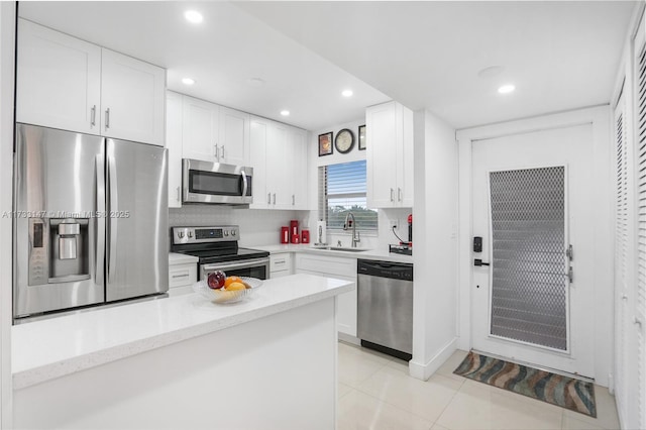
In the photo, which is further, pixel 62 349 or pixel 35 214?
pixel 35 214

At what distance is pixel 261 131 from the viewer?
3.92m

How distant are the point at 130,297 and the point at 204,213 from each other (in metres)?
1.43

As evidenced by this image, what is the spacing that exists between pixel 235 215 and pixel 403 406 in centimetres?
270

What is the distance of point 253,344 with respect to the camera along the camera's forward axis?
1306 mm

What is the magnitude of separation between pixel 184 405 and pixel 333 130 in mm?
3762

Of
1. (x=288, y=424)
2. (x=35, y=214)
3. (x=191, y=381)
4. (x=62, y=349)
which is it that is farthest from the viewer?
(x=35, y=214)

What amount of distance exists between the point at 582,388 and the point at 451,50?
2.74 meters

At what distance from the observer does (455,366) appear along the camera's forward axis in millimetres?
2963

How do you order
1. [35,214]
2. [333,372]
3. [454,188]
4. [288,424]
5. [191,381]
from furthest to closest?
[454,188], [35,214], [333,372], [288,424], [191,381]

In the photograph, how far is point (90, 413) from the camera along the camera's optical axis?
891mm

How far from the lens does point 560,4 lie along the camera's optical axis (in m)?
1.45

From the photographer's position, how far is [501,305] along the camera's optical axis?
3.15 m

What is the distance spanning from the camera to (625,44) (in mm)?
1737

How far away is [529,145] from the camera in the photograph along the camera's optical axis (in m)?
2.99

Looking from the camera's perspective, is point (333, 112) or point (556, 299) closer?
point (556, 299)

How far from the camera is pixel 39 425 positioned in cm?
81

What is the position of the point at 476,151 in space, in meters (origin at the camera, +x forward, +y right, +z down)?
(3.29, 1.54, -0.63)

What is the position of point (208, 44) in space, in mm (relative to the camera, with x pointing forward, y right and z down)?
(2285, -796, -1182)

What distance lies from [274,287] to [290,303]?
0.23 m

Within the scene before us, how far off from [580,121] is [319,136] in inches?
111

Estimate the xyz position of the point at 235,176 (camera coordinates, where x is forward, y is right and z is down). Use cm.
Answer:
(355, -94, -42)
